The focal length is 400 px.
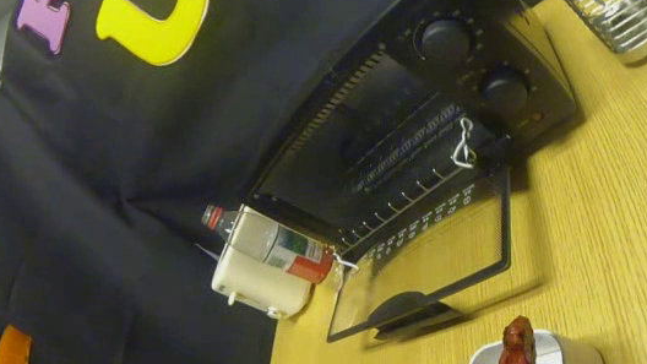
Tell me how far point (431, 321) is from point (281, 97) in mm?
620

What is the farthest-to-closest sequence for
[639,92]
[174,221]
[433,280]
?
[174,221], [433,280], [639,92]

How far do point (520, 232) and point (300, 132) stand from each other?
0.220 metres

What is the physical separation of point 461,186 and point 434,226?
0.055 meters

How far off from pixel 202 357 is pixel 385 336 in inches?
41.26

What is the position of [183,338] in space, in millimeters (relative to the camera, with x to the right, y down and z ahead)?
(-519, 533, 1161)

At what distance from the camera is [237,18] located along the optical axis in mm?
688

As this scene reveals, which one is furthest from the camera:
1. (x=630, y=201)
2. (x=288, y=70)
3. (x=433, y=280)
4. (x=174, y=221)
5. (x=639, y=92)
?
(x=174, y=221)

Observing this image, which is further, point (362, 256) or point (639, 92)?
point (362, 256)

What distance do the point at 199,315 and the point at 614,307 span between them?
3.883 feet

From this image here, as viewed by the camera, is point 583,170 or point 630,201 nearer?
point 630,201

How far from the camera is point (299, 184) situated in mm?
484

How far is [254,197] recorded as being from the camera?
456 mm

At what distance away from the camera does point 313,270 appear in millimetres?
547

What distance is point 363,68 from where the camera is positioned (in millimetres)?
294

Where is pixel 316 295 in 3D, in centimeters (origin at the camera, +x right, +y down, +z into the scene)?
(-2.1, 21.3, 64.9)

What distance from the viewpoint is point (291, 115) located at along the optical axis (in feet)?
1.183

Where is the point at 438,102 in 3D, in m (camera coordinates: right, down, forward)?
(0.122, -0.102, 0.419)

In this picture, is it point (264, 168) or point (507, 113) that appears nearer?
point (507, 113)

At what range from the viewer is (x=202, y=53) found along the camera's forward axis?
0.750m

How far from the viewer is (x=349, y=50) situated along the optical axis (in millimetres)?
287

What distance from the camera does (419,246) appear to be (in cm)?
36.1

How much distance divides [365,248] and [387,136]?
15.9 cm
